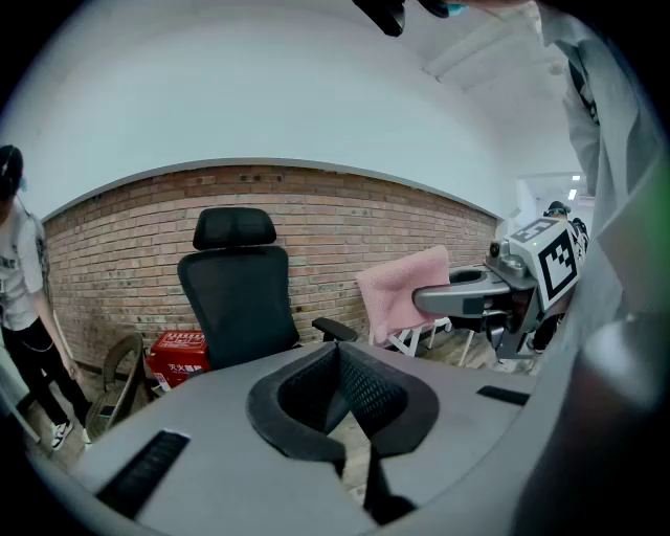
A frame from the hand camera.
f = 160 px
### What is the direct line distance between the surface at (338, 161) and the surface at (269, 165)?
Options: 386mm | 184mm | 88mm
386mm

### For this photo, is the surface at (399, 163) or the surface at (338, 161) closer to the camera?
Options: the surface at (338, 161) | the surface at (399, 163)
the surface at (338, 161)

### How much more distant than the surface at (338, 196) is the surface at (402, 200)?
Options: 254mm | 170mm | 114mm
170mm

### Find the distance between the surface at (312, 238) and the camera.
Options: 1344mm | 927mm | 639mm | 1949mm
927mm

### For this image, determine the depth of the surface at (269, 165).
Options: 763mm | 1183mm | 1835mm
763mm

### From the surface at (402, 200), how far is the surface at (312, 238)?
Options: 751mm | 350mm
751mm

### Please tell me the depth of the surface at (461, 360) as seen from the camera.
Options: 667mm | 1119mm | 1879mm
1119mm

